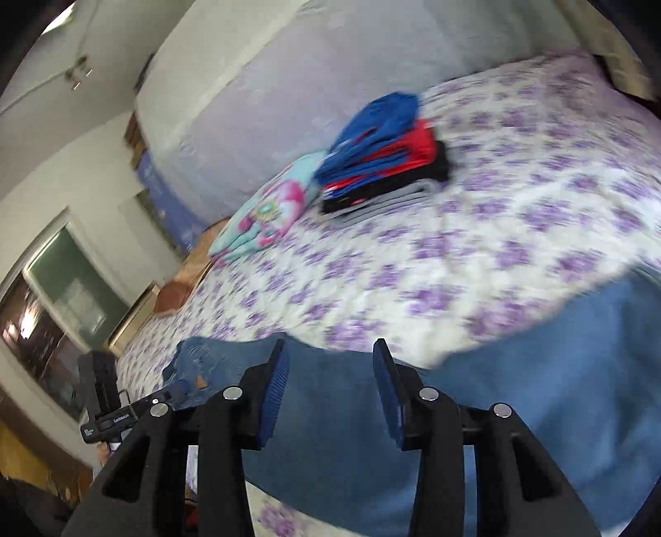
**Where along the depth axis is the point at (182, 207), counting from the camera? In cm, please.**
140.7 cm

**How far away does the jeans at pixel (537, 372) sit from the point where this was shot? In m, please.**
0.118 m

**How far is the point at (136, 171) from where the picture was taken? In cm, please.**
143.9 cm

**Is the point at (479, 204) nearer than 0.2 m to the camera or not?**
nope

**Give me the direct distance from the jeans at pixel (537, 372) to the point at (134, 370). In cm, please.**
98.0 cm

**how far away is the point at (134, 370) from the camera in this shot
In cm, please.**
63.0 cm

